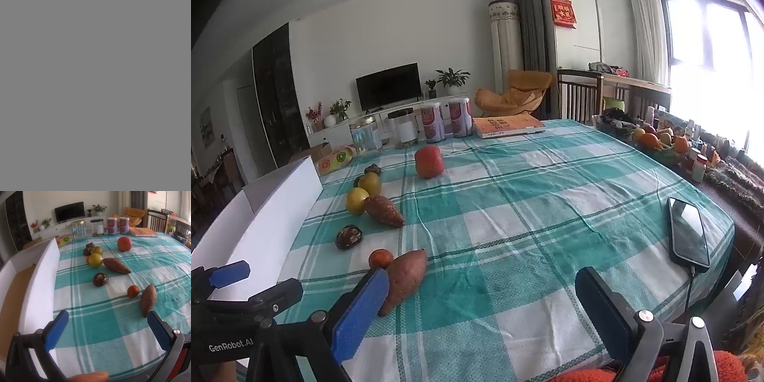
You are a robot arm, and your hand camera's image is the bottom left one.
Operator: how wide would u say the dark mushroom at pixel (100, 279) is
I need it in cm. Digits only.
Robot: 4.0
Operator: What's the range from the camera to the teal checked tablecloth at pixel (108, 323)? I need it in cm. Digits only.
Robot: 19.6
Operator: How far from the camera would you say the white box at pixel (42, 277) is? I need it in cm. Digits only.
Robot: 19.9
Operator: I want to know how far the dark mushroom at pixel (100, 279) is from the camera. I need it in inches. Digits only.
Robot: 10.4
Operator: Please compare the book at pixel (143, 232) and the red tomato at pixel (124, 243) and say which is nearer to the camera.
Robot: red tomato
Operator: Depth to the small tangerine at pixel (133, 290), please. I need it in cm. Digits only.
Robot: 22.3
